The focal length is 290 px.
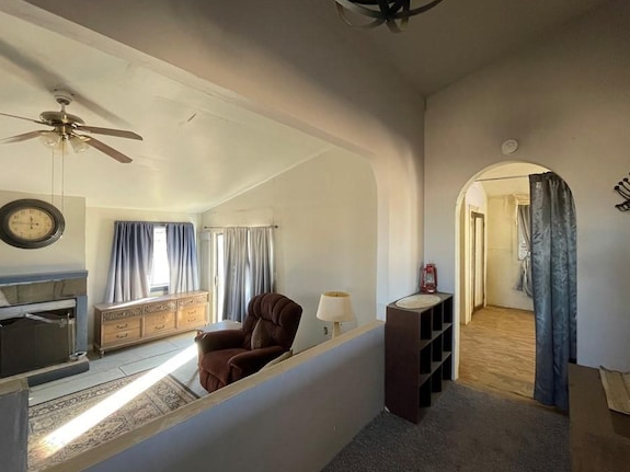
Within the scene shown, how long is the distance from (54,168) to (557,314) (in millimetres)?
5133

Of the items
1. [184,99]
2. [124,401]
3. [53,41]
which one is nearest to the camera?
[53,41]

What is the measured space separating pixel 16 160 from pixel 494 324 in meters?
6.47

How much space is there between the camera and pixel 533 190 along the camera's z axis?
104 inches

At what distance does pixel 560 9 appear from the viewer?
6.70 feet

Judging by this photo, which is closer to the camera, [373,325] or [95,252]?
[373,325]

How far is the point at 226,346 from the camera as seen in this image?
11.1 feet

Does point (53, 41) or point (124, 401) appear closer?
point (53, 41)

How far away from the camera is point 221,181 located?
14.1ft

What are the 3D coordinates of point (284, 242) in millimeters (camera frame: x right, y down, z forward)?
(-447, 94, 4306)

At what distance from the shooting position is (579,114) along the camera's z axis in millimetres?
2163

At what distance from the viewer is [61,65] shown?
1734mm

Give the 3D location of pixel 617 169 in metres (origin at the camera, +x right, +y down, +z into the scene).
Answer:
(2.19, -0.49, 2.01)

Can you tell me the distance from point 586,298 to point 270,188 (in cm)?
383

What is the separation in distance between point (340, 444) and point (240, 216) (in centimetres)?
380

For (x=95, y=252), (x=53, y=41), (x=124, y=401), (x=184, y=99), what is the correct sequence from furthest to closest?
1. (x=95, y=252)
2. (x=124, y=401)
3. (x=184, y=99)
4. (x=53, y=41)

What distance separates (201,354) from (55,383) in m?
1.86

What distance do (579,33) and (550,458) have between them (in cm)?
311

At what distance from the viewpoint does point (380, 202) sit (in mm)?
2503

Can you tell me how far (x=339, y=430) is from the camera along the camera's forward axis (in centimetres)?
197

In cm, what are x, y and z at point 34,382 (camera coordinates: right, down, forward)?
(-327, 171, 352)

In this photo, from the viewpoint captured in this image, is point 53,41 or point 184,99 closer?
point 53,41

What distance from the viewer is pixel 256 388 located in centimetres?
146
